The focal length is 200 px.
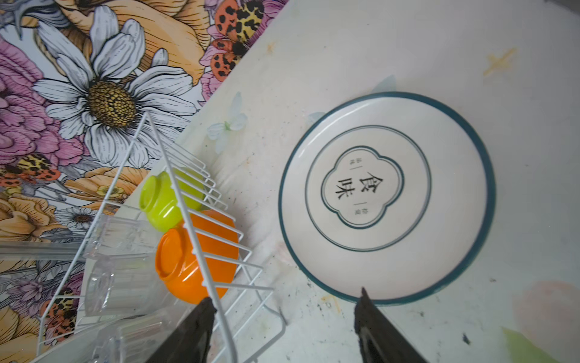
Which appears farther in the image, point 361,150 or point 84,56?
point 84,56

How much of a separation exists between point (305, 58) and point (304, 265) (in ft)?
0.873

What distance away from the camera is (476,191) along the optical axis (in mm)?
141

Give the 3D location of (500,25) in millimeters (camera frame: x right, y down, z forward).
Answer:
(177, -128, 167)

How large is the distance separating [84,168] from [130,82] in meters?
0.276

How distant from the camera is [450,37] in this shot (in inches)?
7.35

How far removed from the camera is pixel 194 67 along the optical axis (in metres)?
0.408

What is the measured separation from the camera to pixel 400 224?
0.567ft

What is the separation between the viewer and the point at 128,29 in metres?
0.334

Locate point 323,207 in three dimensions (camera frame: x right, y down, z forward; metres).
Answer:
(0.041, 0.015, 0.215)

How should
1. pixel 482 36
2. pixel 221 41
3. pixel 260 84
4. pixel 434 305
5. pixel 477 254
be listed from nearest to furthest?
1. pixel 477 254
2. pixel 434 305
3. pixel 482 36
4. pixel 260 84
5. pixel 221 41

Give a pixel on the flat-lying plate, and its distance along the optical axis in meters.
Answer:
[386, 198], 0.182 meters

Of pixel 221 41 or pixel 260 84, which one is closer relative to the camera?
pixel 260 84

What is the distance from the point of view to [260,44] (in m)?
0.373

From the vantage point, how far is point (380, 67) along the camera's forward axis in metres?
0.221

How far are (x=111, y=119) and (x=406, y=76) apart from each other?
0.546 meters

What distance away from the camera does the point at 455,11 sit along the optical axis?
19.0 centimetres

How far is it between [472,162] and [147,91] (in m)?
0.524
